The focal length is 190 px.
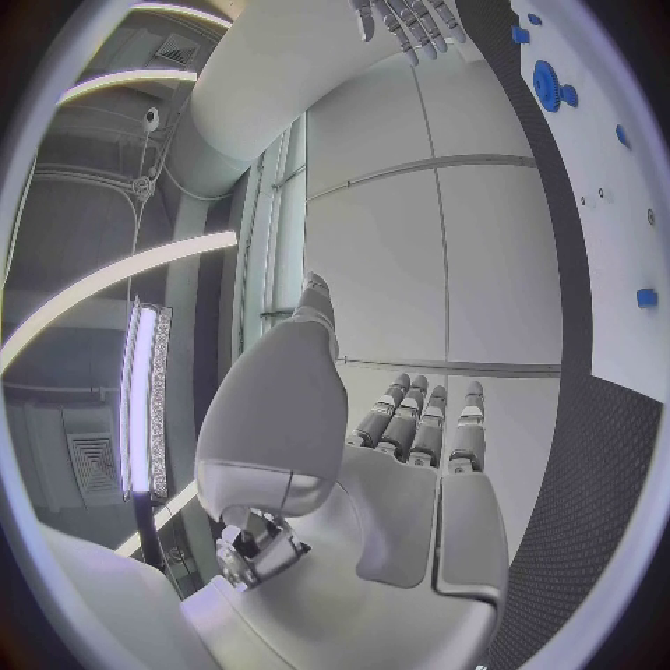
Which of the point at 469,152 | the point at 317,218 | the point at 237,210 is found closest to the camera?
the point at 469,152

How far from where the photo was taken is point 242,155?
3.921 ft

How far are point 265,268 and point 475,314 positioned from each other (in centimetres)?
185.0

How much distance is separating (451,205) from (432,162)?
223 mm

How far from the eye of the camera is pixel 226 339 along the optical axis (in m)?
1.598

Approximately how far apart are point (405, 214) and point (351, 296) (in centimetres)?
45.2

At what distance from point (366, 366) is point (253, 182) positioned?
5.897 feet

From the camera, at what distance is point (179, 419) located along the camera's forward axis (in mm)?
1426

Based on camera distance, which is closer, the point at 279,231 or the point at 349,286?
the point at 349,286

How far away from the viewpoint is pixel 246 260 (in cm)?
166.5

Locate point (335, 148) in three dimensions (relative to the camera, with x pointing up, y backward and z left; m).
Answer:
(0.992, -1.027, 0.016)

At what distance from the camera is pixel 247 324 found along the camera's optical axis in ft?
5.783

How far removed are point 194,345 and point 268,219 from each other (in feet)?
4.162

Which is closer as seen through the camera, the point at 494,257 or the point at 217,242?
the point at 494,257

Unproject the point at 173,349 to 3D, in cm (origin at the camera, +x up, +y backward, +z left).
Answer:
(-9.8, -137.5, 151.9)

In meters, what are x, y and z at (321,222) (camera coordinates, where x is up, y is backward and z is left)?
(0.574, -1.115, 0.104)

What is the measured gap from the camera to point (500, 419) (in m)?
0.638

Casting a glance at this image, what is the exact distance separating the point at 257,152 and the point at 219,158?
0.322 meters

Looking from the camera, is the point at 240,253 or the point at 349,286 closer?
the point at 349,286

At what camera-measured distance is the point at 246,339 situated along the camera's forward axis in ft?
5.764

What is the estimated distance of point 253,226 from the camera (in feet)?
5.512

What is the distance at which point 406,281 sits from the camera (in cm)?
86.2

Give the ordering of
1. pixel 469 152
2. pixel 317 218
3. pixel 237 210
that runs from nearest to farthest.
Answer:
pixel 469 152
pixel 317 218
pixel 237 210
